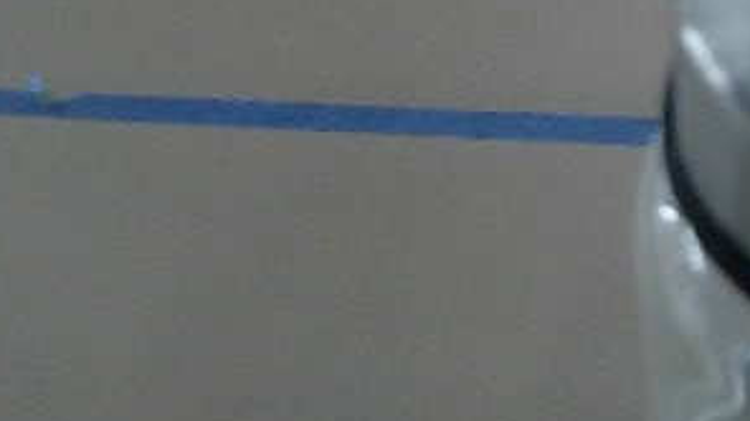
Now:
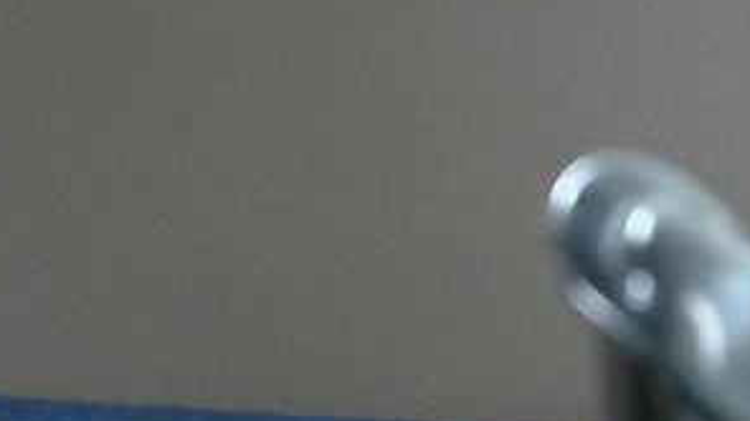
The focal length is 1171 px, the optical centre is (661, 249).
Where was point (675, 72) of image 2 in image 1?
out of view
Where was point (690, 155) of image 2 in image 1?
out of view
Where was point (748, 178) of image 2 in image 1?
out of view
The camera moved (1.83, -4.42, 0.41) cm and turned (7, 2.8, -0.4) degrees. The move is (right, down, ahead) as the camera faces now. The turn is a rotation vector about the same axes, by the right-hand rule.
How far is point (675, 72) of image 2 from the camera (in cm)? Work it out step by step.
Match in image 1: out of view, so can't triangulate
Estimated depth: about 42.2 cm
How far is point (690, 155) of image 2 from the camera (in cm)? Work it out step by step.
Match in image 1: out of view, so can't triangulate
Estimated depth: about 38.9 cm
